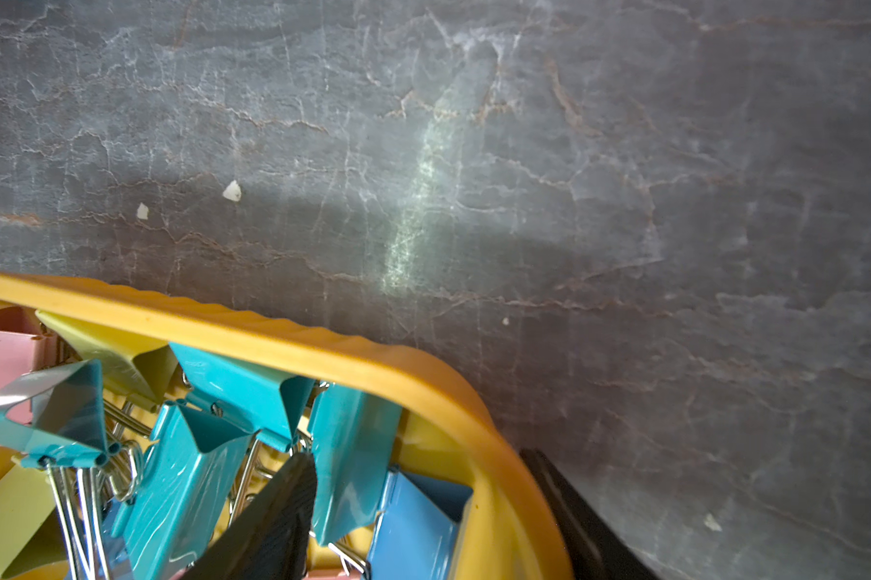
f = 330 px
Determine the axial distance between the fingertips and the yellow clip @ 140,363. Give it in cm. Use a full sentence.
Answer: The approach depth from the fingertips to the yellow clip @ 140,363 is about 3.8 centimeters.
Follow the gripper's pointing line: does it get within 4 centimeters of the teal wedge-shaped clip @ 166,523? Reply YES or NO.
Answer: NO.
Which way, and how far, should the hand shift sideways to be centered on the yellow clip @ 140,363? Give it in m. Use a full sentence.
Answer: The arm's lateral step to align the jaws with the yellow clip @ 140,363 is 0.107 meters to the left.
